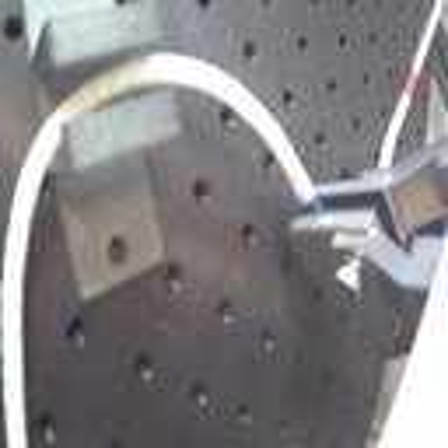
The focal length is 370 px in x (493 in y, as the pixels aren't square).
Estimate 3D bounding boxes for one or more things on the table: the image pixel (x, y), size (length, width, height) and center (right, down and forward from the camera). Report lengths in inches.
- gray metal bracket: [103, 187]; [1.4, 1.1, 1.1]; [-1.1, -0.2, 3.6] in

